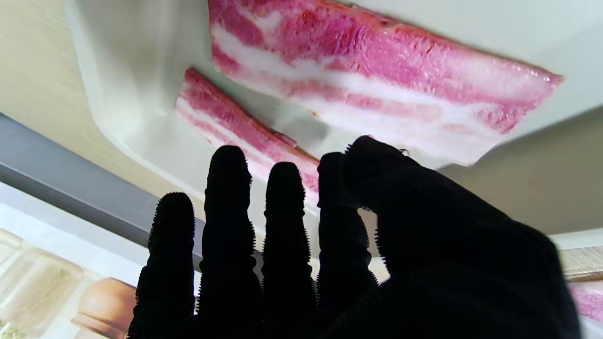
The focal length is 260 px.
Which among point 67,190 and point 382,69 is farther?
point 67,190

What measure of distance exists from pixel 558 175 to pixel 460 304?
0.350 feet

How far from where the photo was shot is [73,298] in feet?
1.02

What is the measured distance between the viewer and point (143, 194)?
420 mm

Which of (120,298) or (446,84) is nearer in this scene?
(446,84)

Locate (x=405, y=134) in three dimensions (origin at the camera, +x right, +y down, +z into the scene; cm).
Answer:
(5.7, -1.8, 13.1)

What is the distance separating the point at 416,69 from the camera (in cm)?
10.6

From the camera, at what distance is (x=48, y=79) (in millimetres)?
256

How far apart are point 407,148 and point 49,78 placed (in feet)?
1.10

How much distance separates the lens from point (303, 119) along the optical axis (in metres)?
0.16

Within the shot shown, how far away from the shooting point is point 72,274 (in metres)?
0.32

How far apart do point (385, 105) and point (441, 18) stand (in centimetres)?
3.9

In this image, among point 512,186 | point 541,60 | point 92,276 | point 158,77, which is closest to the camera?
point 541,60

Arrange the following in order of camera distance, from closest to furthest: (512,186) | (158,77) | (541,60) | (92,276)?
(541,60)
(512,186)
(158,77)
(92,276)

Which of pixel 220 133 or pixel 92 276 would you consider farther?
pixel 92 276

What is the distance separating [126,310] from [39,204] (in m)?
0.19

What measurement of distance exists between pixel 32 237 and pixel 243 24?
15.84 inches

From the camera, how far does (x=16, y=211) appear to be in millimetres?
332

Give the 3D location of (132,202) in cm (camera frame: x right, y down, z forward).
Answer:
(-25.3, 4.9, 40.5)

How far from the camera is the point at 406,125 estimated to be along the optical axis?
0.13 metres

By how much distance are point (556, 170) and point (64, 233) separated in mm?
488

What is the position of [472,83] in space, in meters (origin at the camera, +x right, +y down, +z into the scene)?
(0.073, -0.036, 0.104)

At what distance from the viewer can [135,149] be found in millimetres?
207
